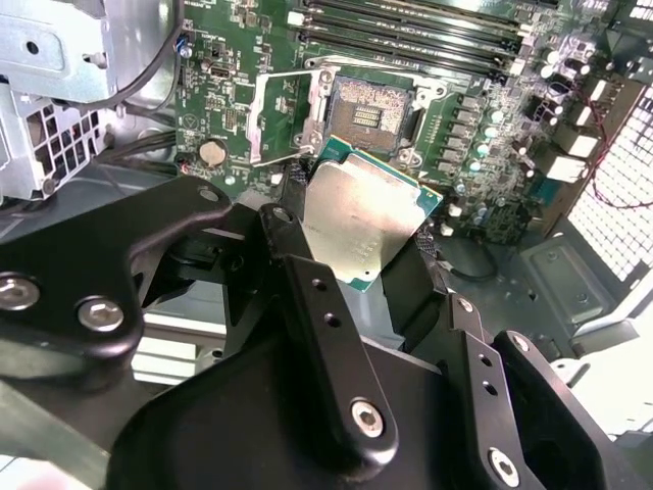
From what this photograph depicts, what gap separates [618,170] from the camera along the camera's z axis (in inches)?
10.36

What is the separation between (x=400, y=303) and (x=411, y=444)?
0.07 meters

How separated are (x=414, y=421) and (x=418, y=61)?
261 millimetres

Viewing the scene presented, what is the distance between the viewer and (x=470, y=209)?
1.137 ft

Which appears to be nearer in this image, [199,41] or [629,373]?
[629,373]

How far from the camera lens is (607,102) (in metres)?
0.28

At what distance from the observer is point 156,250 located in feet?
0.28

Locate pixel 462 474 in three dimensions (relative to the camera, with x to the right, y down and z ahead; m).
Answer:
(0.023, 0.039, 0.068)

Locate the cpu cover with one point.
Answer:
[278, 114]

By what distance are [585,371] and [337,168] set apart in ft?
0.69

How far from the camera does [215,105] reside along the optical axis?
0.30 metres

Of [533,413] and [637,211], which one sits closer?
[533,413]

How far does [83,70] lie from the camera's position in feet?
0.69

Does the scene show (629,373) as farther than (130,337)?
Yes

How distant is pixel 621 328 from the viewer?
0.757 ft

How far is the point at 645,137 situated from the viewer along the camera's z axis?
248 millimetres

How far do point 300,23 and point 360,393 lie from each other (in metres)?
0.25

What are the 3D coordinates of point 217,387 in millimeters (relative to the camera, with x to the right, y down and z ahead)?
(-17, 23, 65)
